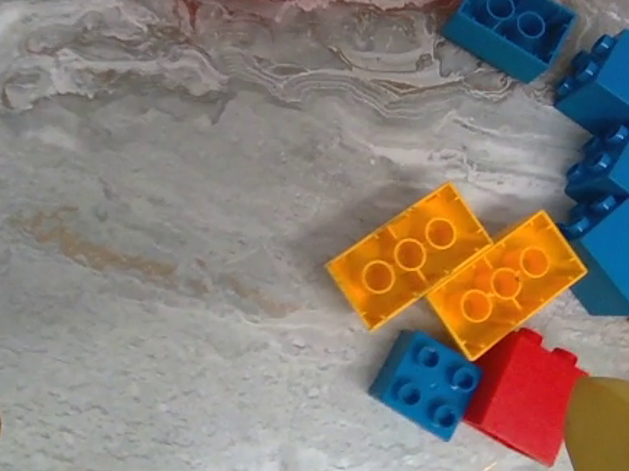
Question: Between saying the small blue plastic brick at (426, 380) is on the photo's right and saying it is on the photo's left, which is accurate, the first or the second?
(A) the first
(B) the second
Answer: A

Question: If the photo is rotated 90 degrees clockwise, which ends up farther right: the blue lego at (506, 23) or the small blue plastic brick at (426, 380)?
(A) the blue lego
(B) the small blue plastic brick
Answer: A

